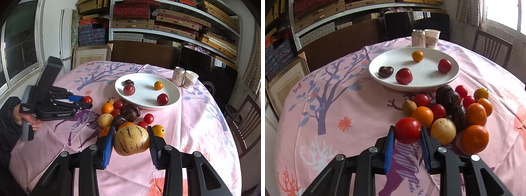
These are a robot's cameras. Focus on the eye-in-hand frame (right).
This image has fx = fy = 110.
### Quick one: is the red tomato at column 408, row 130 under 0.017 metres wide? Return a boolean.
false

